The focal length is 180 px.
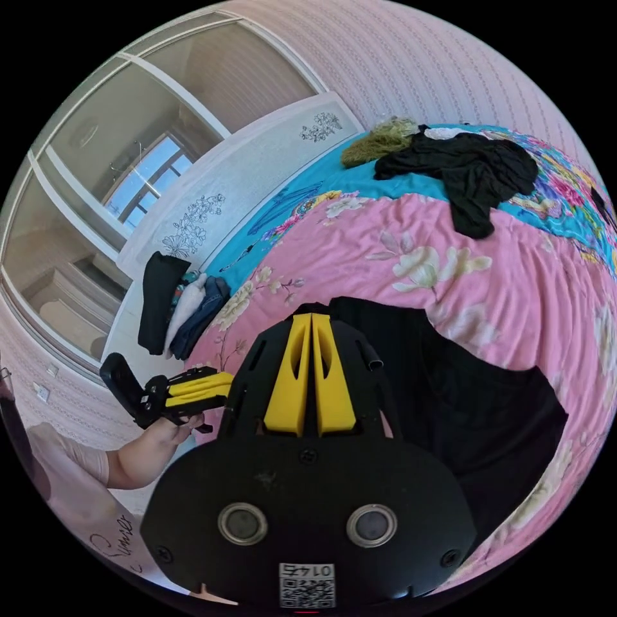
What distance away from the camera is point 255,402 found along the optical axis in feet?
0.211

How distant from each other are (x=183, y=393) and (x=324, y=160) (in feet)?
3.978

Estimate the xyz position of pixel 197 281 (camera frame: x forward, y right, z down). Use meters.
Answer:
(0.528, -0.376, -0.112)

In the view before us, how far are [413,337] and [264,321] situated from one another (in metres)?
0.282

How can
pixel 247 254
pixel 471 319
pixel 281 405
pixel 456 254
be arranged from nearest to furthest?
pixel 281 405
pixel 471 319
pixel 456 254
pixel 247 254

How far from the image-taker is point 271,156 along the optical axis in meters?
0.755

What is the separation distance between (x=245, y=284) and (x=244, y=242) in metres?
0.367

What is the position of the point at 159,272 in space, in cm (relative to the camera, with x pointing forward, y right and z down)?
(42.9, -46.4, -13.0)

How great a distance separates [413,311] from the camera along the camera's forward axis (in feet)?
0.687

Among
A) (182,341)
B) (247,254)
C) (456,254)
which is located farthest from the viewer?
(247,254)

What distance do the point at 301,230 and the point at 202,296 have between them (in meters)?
0.367

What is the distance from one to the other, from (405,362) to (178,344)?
2.114 ft

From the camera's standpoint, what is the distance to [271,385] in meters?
0.071

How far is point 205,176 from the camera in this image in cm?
64.8

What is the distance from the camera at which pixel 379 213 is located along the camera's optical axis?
1.107 ft

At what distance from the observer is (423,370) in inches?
6.71

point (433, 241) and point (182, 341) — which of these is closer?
point (433, 241)

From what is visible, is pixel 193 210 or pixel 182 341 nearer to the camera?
pixel 182 341

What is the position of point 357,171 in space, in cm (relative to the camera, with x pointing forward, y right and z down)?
(55.2, 18.4, -55.4)

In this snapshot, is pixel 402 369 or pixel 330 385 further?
pixel 402 369

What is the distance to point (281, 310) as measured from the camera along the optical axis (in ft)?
1.168

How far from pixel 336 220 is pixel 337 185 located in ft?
0.989

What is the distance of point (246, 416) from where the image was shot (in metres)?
0.059
